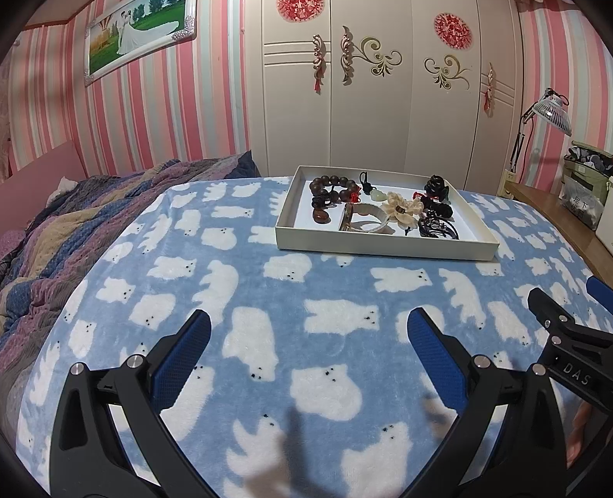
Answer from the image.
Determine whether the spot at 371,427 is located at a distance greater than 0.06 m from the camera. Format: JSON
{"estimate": true}
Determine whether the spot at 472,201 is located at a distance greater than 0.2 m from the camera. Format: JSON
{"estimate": true}
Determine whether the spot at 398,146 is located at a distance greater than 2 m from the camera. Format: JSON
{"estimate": false}
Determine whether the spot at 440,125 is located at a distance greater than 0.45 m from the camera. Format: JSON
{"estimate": true}
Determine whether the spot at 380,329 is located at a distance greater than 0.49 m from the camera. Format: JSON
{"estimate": false}
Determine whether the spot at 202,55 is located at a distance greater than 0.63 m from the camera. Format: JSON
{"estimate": true}
